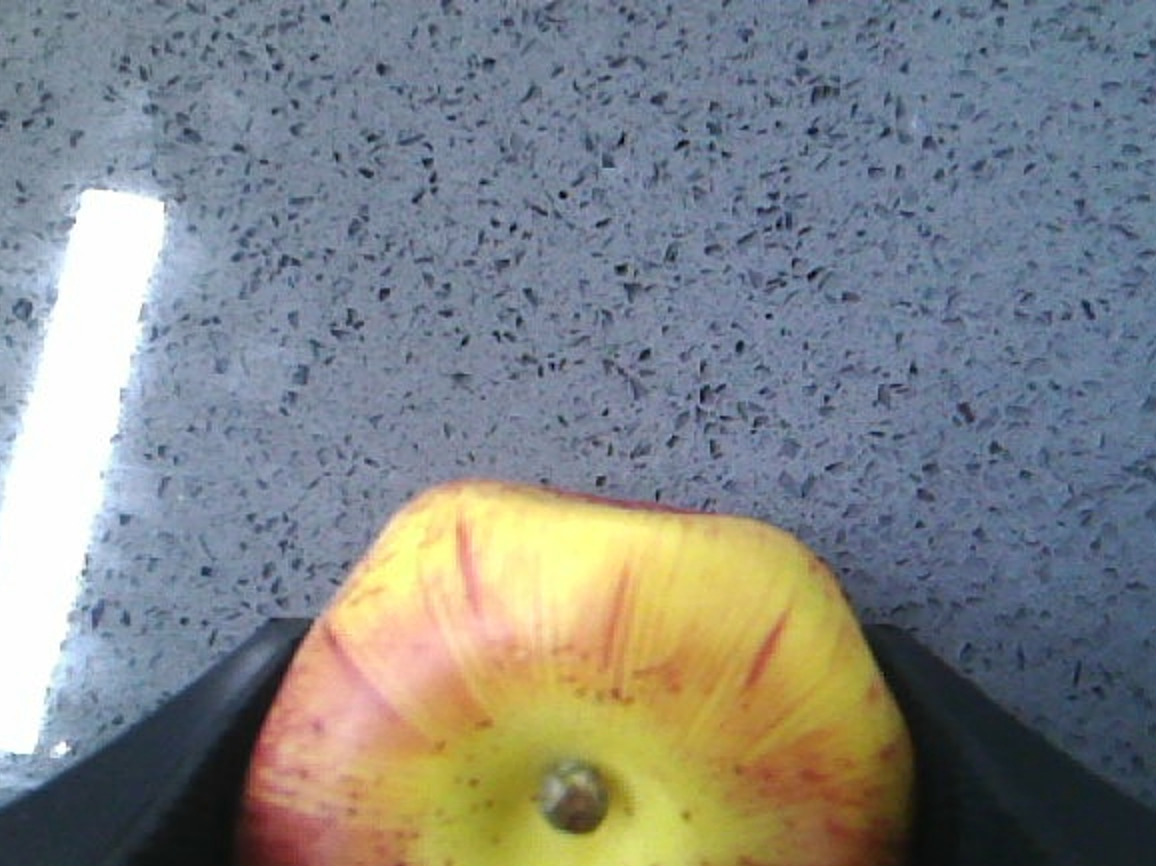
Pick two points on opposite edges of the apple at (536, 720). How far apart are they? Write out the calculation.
Actual span ≈ 5.9 cm
Opposite edges: (267, 720), (901, 720)
Span in pixels = 901 − 267 = 634 px
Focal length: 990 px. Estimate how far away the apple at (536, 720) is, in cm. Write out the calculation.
Depth = focal length × actual span ÷ span in pixels = 990 × 5.9 ÷ 634 = 9.2 cm
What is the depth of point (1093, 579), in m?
0.149
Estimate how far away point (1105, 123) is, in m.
0.154
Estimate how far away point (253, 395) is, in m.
0.159
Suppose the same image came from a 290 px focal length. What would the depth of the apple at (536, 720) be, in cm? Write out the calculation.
Depth = focal length × actual span ÷ span in pixels = 290 × 5.9 ÷ 634 = 2.7 cm
